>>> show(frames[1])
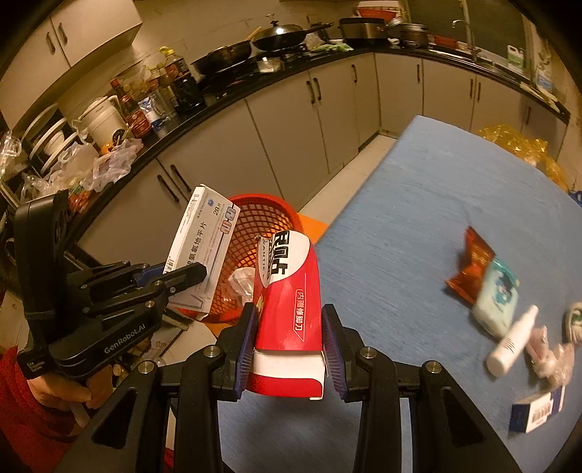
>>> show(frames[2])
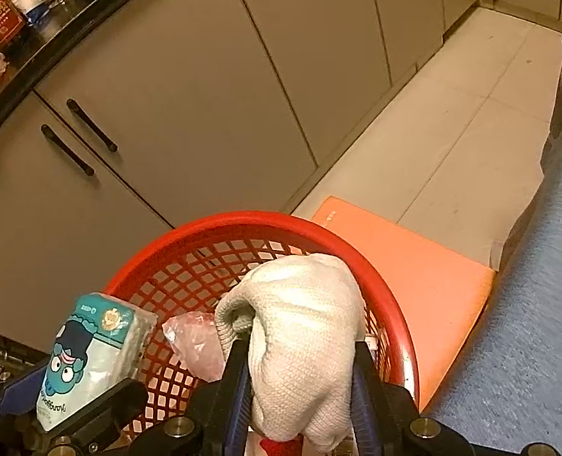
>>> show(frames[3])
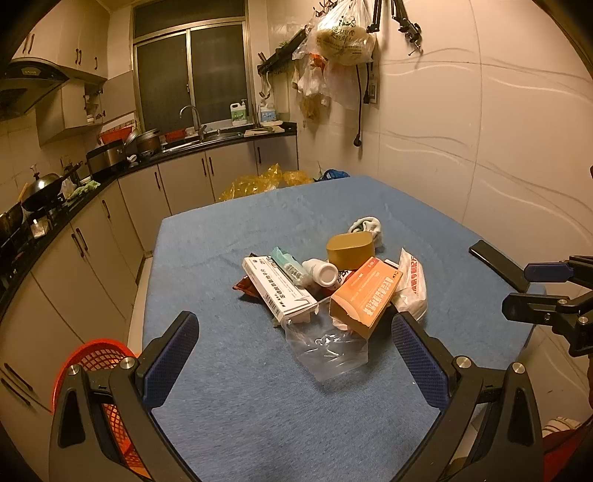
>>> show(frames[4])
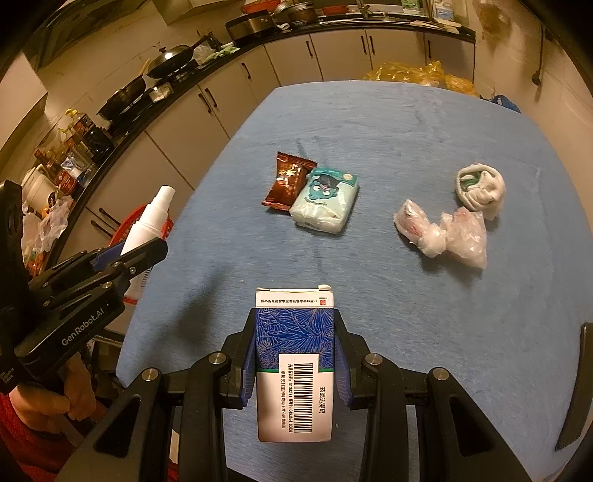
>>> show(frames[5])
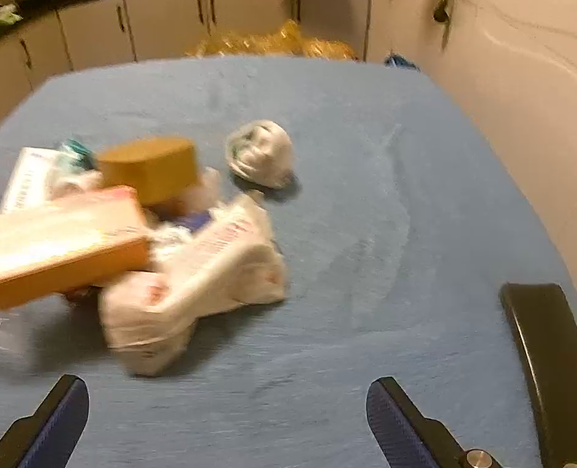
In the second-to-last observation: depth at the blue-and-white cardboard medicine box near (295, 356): 9 cm.
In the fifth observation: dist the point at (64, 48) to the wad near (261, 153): 175 cm.
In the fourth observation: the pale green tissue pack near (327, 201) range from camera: 23 cm.
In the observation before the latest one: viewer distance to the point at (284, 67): 124 cm.
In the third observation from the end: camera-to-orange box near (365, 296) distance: 21 cm.
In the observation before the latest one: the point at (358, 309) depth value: 19 cm.
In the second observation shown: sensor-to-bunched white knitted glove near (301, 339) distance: 11 cm.
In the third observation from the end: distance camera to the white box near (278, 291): 28 cm.
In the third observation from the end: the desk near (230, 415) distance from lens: 18 cm.
